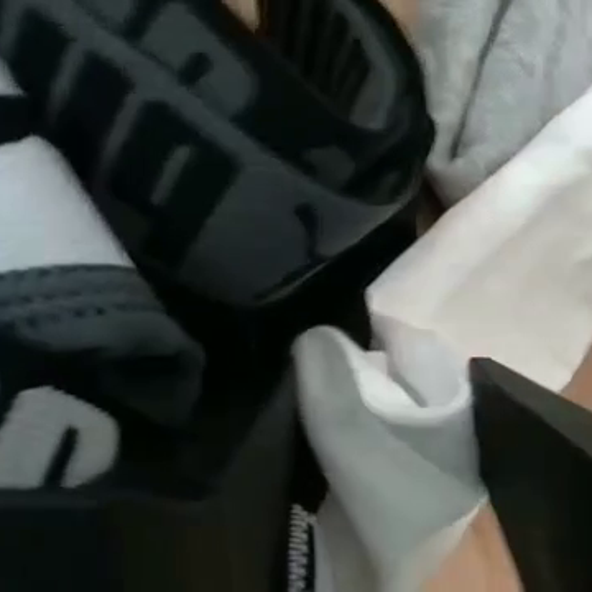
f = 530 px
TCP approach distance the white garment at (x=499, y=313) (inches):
1.4
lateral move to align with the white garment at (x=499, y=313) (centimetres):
3.3 right
